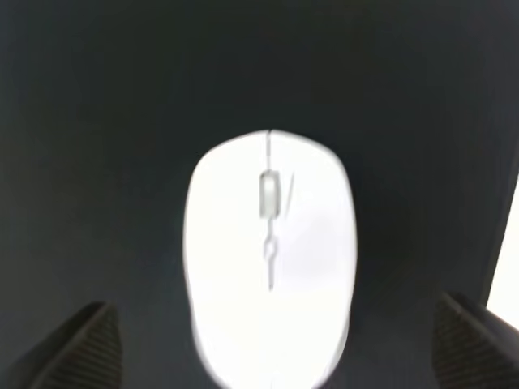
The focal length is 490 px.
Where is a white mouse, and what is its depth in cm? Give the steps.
Position in the image: (271, 328)
Endpoints: (184, 259), (356, 259)
Span in the image = 356 - 184 = 172 px
True span ≈ 7.1 cm
Depth = focal length * true span / span in the image = 490 * 7.1 / 172 = 20.2 cm
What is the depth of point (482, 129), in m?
0.197
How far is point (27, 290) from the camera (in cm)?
20.4
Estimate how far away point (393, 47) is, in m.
0.194
